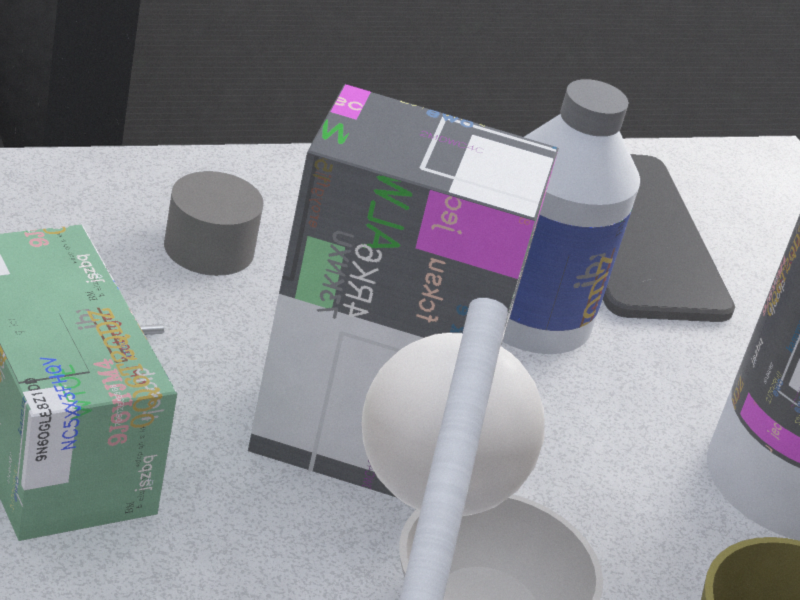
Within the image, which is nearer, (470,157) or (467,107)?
(470,157)

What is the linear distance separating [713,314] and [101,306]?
0.352m

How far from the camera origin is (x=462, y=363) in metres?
0.553

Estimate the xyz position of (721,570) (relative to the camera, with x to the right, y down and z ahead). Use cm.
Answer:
(12.2, 10.3, 71.9)

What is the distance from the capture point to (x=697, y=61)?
283.5 centimetres

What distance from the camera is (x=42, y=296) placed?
0.797 m

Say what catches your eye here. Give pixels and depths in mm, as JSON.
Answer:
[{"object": "ball", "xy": [418, 417], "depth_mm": 561}, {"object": "bottle", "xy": [576, 222], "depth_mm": 903}]

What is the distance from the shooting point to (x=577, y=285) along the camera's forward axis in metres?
0.927

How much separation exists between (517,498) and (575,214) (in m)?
0.155

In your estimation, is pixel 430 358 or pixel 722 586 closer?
pixel 430 358

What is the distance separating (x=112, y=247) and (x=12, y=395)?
0.670 feet

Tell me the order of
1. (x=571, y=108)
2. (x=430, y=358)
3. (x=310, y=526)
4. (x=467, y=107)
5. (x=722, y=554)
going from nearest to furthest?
(x=430, y=358)
(x=722, y=554)
(x=310, y=526)
(x=571, y=108)
(x=467, y=107)

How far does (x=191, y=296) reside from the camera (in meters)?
0.932

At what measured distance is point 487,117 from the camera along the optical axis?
8.474ft

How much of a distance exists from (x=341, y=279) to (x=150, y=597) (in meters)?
0.151

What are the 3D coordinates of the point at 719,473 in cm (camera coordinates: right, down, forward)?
(15.1, 8.2, 89.2)

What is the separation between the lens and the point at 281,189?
1022mm

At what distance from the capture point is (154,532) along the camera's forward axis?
31.43 inches
